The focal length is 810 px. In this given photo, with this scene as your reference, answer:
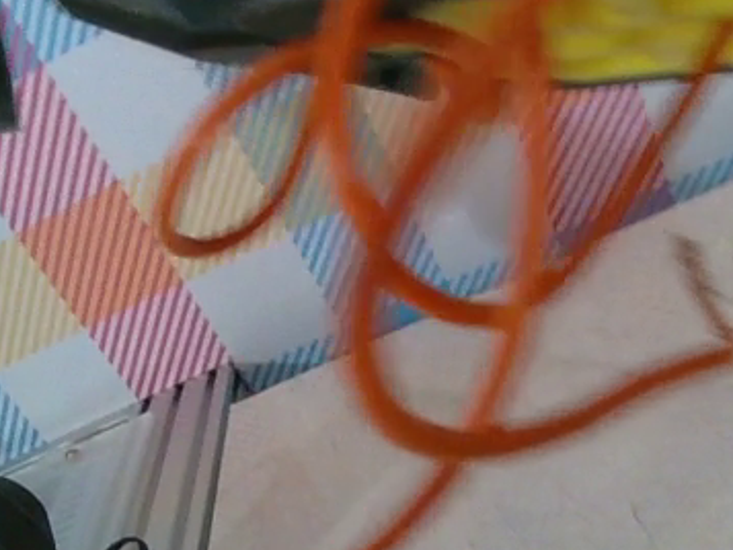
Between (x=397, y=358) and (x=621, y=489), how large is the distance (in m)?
0.20

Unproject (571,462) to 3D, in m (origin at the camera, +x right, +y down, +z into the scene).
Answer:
(0.094, 0.086, 0.365)

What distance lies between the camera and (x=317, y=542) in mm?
393

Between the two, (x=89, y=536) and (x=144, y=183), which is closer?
(x=89, y=536)

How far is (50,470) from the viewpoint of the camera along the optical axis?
594mm

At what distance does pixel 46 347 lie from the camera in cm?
60.5

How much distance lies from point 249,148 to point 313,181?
1.92 inches

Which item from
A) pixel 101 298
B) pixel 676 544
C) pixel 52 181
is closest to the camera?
pixel 676 544

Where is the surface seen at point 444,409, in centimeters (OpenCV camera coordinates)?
(4.3, 7.5, 44.5)

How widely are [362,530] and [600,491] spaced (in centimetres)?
11.6

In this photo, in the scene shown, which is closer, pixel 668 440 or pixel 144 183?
pixel 668 440

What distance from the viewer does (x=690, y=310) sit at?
0.42 meters

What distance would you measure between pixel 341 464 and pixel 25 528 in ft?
0.61

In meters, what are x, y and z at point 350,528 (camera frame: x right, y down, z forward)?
(-0.008, 0.125, 0.392)

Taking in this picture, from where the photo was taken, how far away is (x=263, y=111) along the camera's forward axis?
21.36 inches

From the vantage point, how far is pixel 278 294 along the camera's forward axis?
0.60 m

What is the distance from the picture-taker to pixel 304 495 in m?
0.43

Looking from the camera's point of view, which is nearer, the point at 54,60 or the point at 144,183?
the point at 54,60

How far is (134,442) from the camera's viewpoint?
574mm

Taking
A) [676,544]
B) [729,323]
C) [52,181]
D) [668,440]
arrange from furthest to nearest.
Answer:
1. [52,181]
2. [729,323]
3. [668,440]
4. [676,544]

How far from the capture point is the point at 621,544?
313 mm

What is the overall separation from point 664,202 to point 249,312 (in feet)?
1.03

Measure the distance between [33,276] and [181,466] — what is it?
0.18 m
